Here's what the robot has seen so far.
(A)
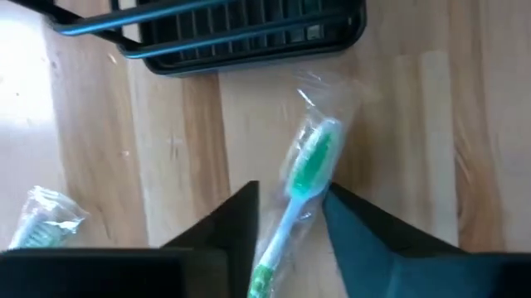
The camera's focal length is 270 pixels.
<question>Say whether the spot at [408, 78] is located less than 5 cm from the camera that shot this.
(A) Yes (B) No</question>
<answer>B</answer>
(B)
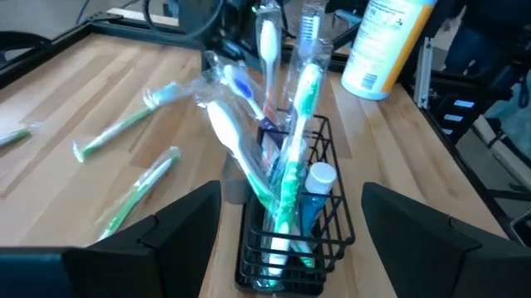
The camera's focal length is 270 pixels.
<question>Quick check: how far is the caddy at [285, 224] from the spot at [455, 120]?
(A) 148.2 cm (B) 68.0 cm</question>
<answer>B</answer>
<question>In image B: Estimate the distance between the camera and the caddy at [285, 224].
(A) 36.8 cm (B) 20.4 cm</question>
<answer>B</answer>
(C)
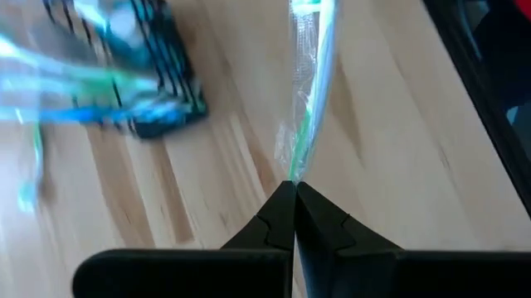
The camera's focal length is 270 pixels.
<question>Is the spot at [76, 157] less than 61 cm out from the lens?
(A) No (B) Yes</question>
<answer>B</answer>
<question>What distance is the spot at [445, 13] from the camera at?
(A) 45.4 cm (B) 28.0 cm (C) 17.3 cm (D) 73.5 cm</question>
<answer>B</answer>
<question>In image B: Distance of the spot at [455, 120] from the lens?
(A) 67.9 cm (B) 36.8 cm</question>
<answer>A</answer>
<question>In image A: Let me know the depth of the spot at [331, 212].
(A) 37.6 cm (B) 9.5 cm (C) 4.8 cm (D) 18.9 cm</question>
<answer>B</answer>
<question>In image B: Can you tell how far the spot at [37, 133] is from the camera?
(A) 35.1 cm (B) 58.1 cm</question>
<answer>A</answer>
